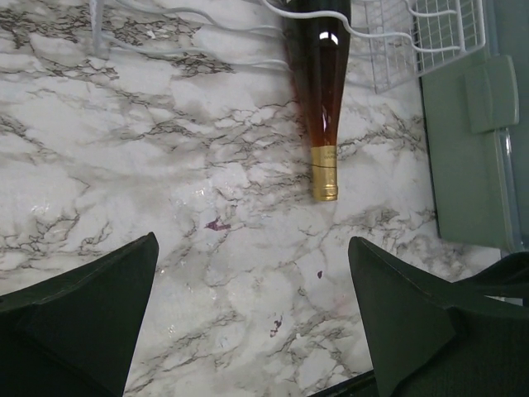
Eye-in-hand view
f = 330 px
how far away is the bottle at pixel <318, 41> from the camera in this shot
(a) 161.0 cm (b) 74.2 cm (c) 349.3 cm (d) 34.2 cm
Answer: d
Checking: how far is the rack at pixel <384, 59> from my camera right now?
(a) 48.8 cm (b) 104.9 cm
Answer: a
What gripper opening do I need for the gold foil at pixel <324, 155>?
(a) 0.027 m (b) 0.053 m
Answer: a
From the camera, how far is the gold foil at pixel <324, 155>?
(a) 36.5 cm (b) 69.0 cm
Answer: a
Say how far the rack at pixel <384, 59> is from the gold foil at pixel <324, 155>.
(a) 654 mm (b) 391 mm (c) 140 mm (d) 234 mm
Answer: d
